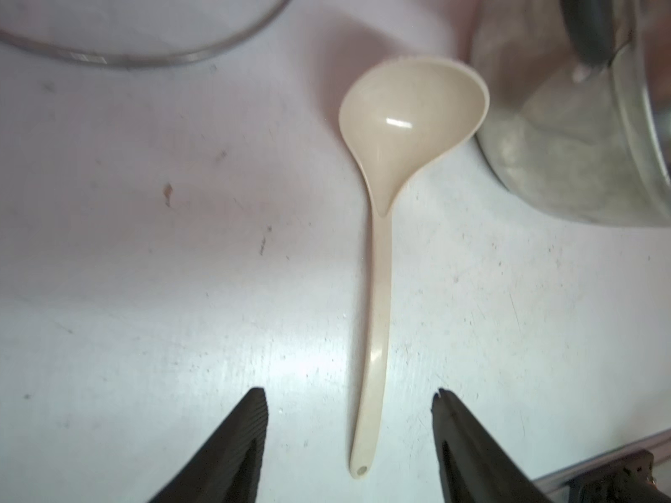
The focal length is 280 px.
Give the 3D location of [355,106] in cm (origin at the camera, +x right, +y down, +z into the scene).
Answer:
(1.3, -8.5, 17.5)

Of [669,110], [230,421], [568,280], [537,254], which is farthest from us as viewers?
[568,280]

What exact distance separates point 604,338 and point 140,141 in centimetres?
51.0

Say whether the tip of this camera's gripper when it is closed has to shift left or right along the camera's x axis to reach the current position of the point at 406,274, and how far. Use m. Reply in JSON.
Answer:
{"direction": "right", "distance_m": 0.051}

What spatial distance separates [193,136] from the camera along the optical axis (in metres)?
0.161

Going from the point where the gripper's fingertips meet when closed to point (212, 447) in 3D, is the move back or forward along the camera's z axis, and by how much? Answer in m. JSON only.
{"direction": "back", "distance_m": 0.025}

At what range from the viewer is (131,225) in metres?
0.155

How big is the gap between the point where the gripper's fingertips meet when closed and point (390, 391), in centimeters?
14.4

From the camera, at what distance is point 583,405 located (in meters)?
0.332

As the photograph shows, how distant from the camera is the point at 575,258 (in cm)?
30.4

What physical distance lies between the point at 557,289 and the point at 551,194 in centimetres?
15.1

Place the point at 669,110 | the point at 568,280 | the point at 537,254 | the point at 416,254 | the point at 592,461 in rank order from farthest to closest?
the point at 592,461 > the point at 568,280 > the point at 537,254 > the point at 416,254 > the point at 669,110

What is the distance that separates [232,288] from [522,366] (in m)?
0.293

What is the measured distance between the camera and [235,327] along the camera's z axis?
17.7 centimetres

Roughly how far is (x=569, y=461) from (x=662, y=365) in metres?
0.249

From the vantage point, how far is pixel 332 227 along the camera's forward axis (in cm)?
19.4

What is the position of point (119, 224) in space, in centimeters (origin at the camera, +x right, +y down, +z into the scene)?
(-11.1, -1.3, 15.2)

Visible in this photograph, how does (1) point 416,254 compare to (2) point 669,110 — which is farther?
(1) point 416,254

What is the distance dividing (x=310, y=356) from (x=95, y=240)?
136 millimetres

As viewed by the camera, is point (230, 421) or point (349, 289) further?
point (349, 289)

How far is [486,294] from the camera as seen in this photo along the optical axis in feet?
0.836

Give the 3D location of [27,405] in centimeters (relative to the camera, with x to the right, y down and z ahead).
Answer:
(-14.8, 7.0, 14.6)

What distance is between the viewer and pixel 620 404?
1.209ft

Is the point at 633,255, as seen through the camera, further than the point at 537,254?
Yes

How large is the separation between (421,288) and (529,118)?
0.441ft

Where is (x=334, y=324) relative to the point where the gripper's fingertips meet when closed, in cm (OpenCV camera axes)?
(-0.6, 0.0, 10.5)

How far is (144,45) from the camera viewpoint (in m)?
0.149
